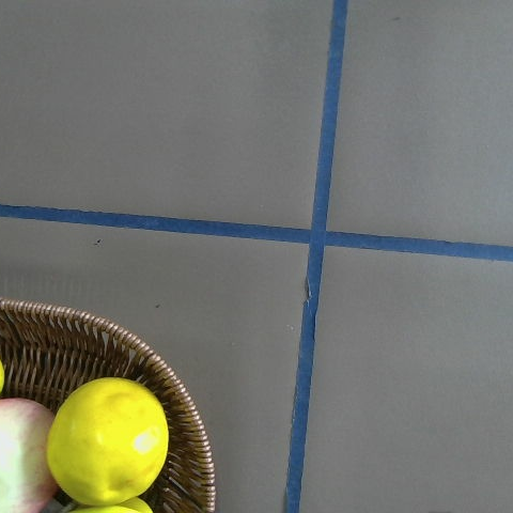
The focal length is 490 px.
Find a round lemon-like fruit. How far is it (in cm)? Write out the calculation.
Location: (108, 437)
Edges: (48, 441), (167, 441)
Size in the image = 167 - 48 = 119 px
Actual size ≈ 6.9 cm
Distance from the camera = focal length · actual size / size in the image = 490 · 6.9 / 119 = 28.4 cm
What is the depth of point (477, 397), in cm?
33.5
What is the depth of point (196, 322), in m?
0.355
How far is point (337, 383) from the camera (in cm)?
34.4
